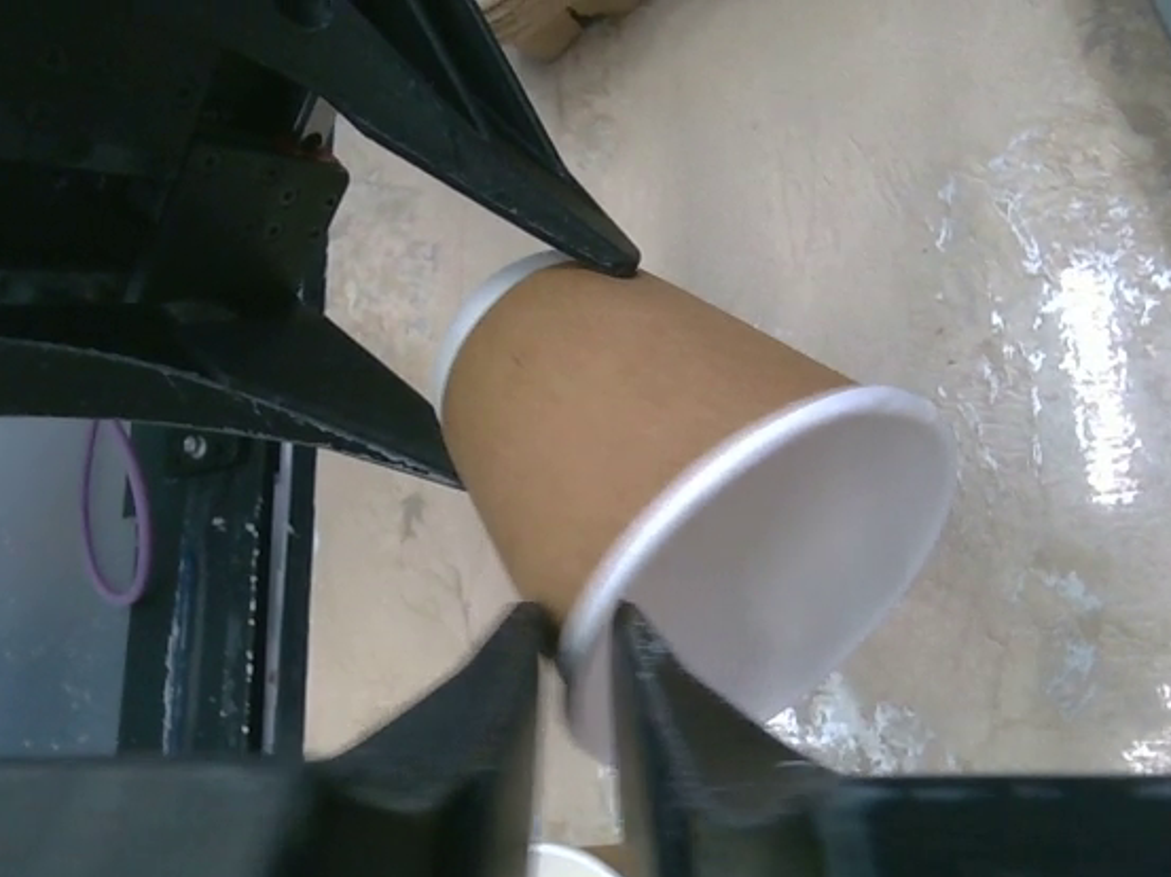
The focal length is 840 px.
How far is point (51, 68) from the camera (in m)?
0.144
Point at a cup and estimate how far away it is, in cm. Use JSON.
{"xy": [663, 462], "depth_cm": 13.1}
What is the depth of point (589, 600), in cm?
13.1
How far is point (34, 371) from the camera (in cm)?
16.6
